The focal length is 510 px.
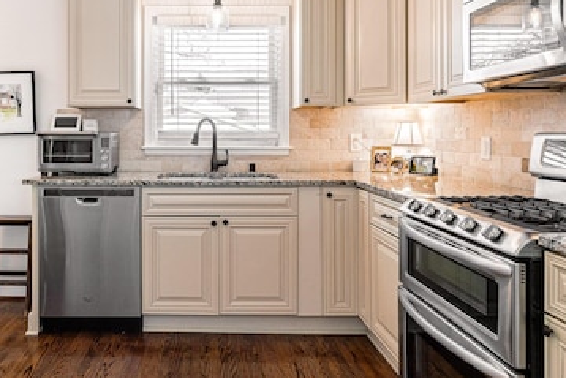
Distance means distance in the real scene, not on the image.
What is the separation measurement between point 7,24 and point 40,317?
6.98 feet

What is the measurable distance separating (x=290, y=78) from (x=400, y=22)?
93 centimetres

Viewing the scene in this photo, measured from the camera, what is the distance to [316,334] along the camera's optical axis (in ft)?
10.8

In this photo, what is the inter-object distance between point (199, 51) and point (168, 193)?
1233 millimetres

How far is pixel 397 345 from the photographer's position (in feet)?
8.68

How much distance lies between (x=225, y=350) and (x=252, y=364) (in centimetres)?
24

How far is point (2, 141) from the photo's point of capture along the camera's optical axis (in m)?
3.57

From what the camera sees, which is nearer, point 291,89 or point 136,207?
point 136,207

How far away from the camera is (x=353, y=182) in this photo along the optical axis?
320 cm

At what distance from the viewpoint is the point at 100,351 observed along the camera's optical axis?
2.86 meters

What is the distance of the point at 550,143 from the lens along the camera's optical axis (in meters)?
2.19

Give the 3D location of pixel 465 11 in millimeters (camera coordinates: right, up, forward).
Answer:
(787, 781, 2304)

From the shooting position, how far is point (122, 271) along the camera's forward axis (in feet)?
10.1

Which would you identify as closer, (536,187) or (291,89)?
(536,187)

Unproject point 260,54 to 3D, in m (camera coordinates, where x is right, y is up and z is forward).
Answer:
(-0.18, 1.01, 3.78)

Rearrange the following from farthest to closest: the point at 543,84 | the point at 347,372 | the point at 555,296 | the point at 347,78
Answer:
the point at 347,78 > the point at 347,372 > the point at 543,84 > the point at 555,296

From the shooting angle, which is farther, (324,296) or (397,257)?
(324,296)

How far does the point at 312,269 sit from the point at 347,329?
44cm

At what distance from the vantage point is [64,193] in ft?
9.81

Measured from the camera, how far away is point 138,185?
3.05 metres

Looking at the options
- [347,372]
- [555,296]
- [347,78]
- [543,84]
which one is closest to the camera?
[555,296]

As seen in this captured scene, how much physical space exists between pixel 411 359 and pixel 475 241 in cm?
77

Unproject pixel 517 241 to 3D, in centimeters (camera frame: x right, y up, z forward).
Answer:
(63, -14, 152)
